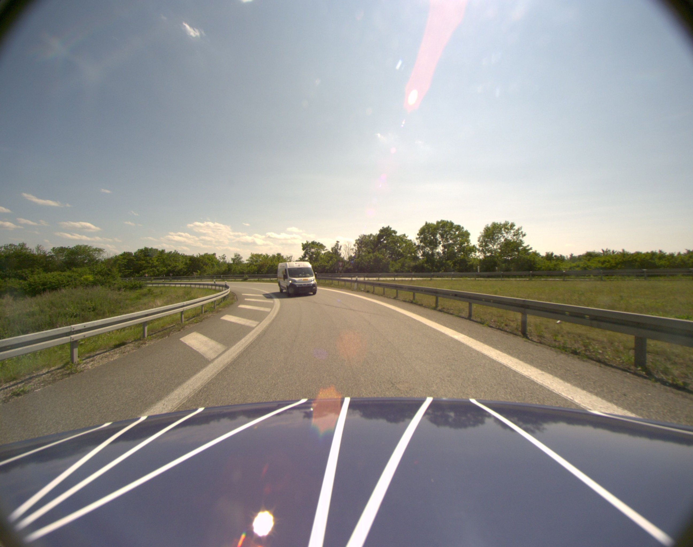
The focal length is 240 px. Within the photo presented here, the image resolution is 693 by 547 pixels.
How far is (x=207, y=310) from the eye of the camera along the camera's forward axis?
12.7 meters

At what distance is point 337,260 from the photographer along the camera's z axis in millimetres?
48225

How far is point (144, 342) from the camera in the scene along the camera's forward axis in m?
6.72

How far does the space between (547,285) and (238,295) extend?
2343 cm

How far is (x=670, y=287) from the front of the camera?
12.7 meters

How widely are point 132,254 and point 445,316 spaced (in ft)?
332

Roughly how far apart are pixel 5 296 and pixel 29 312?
34.0 metres

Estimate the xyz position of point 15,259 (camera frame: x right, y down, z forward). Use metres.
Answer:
(-95.28, -4.85, 69.80)

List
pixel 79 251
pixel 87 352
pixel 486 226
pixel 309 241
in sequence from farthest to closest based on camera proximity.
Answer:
pixel 79 251, pixel 309 241, pixel 486 226, pixel 87 352

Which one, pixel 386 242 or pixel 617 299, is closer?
pixel 617 299

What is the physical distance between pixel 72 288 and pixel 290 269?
35.9 meters

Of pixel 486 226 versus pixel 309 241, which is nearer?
pixel 486 226

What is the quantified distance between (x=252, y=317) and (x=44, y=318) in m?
28.1

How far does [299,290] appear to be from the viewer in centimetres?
1633

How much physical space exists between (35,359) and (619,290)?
2052 centimetres

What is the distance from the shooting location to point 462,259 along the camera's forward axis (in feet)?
108

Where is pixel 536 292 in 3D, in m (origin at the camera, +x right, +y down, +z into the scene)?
(10.07, 0.88, 12.96)

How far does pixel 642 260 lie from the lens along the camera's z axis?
23.8 m

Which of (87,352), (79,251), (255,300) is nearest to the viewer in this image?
(87,352)

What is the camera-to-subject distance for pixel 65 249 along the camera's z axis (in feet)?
258

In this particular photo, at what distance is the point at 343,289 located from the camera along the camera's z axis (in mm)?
20922

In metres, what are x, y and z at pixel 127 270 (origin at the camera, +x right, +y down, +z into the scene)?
(-66.72, -1.84, 73.66)

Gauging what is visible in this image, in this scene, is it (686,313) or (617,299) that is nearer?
(686,313)
